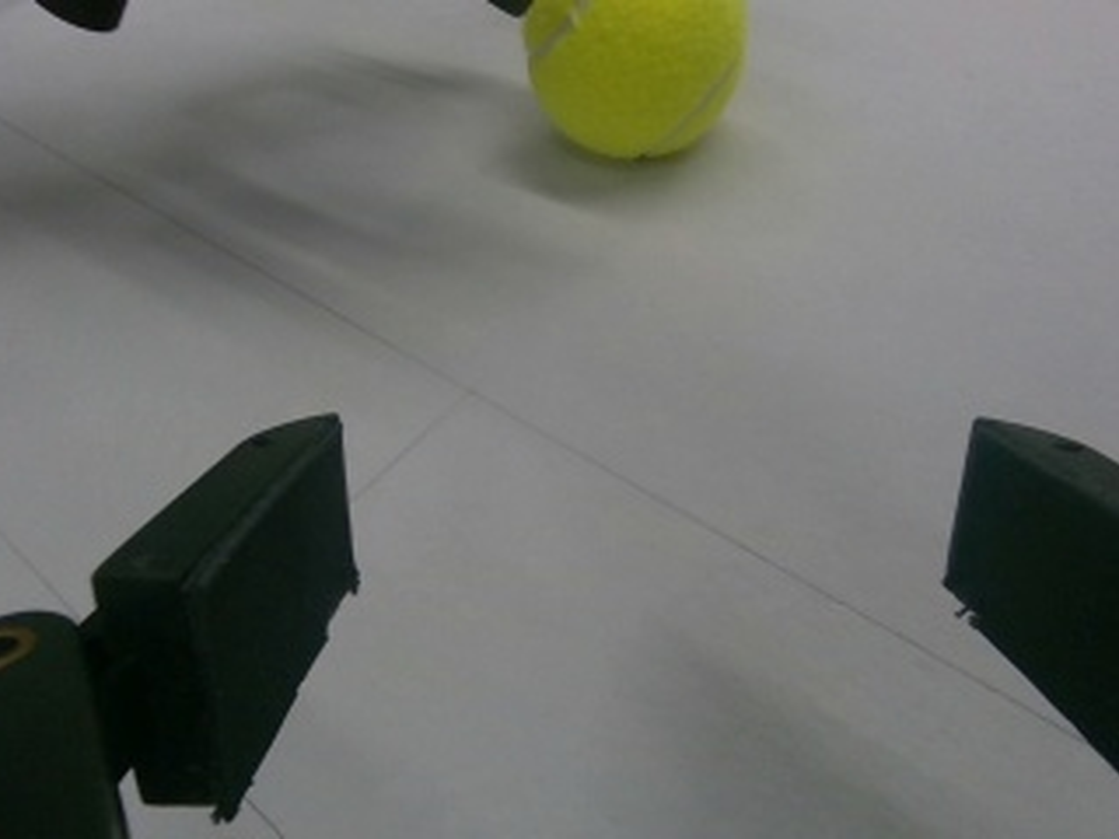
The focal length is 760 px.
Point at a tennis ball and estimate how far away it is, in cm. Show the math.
Location: (634, 61)
Opposite edges: (533, 80), (736, 80)
Span in the image = 736 - 533 = 203 px
Real span ≈ 5.9 cm
Distance from the camera = focal length × real span / span in the image = 760 × 5.9 / 203 = 22.1 cm
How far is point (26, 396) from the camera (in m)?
0.197
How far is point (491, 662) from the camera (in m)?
0.146
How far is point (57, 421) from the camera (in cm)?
19.1
